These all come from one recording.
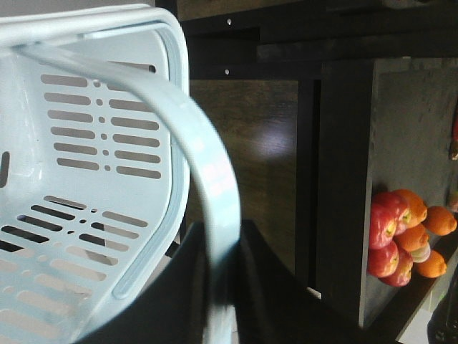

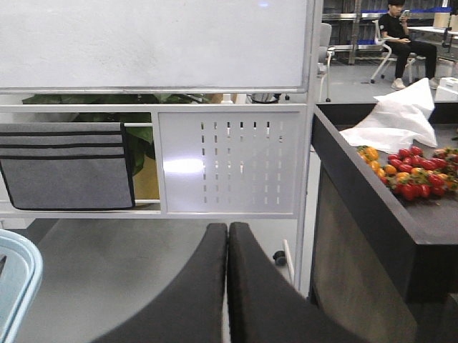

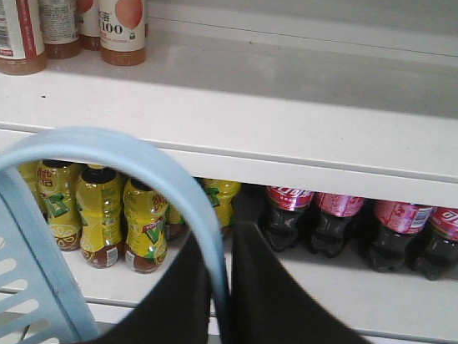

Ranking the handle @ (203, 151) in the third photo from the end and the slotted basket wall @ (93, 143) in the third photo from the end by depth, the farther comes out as the slotted basket wall.
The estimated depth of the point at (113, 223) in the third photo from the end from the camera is 31.1 cm.
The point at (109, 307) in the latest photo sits 65.1 cm from the camera.
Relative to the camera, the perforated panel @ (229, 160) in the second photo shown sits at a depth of 112.5 cm.
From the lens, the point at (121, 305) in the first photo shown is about 25.5 cm away.
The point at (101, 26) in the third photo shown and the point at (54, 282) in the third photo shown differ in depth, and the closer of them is the point at (54, 282) in the third photo shown.
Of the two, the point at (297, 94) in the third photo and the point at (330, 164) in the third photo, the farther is the point at (297, 94) in the third photo.
